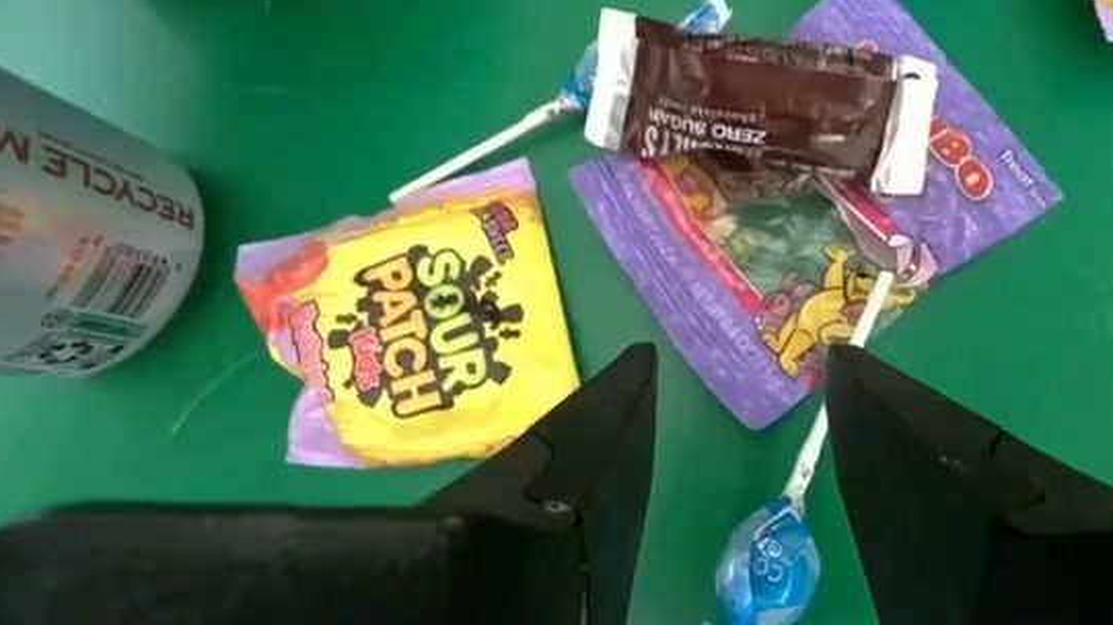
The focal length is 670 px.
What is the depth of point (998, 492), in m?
0.061
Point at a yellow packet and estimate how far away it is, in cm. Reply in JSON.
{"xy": [414, 321], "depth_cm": 15.1}
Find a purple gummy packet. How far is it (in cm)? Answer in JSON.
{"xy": [805, 266], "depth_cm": 15.4}
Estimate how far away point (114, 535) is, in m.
0.036
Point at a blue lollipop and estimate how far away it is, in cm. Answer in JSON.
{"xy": [768, 554], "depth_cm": 12.7}
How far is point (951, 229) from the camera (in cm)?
15.1
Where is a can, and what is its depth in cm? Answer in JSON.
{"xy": [85, 235], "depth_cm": 14.5}
